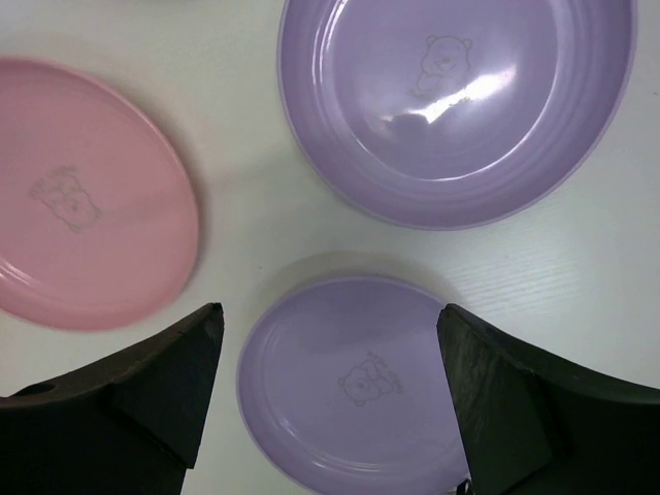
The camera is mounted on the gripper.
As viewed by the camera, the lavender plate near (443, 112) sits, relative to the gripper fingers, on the right.
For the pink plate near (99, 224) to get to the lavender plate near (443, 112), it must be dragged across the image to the right.
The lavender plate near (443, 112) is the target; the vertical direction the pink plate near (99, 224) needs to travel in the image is up.
